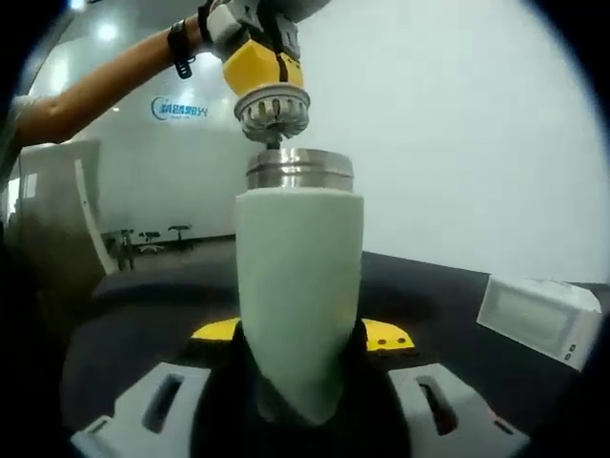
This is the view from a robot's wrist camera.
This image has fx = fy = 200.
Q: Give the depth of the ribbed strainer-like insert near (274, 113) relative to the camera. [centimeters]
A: 7.8 cm
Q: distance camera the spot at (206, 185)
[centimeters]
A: 69.2 cm
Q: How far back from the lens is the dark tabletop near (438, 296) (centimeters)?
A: 26.1 cm
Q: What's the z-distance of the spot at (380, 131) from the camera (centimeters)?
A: 51.2 cm
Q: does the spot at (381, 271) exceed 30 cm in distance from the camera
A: yes
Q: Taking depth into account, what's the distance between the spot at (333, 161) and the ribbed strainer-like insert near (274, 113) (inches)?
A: 1.4 in
